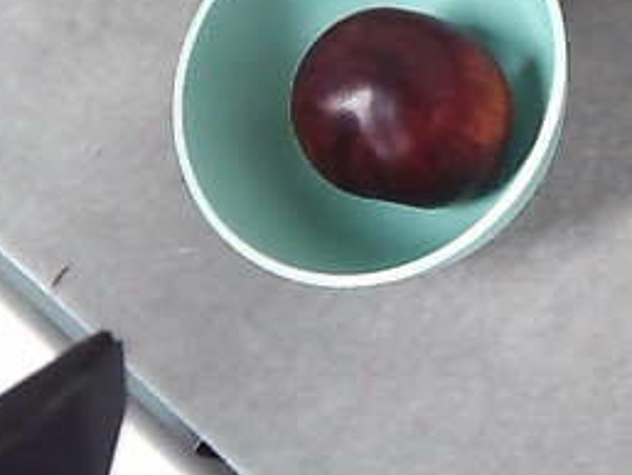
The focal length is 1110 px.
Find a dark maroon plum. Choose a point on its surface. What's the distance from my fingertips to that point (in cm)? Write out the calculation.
Where the fingertips would meet: at (444, 364), depth: about 12.3 cm
Dark maroon plum: at (402, 107), depth: about 30.7 cm
Ahead = object depth - fingertip depth = 30.7 - 12.3 = 18.4 cm
Right of the fingertips: about -1.0 cm
Down from the fingertips: about -2.7 cm
Distance = sqrt(ahead^2 + right^2 + down^2) = sqrt(18.4^2 + (-1.0)^2 + (-2.7)^2) = 18.6 cm
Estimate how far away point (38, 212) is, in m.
0.41
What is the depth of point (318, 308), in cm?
35.9
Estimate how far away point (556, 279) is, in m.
0.34
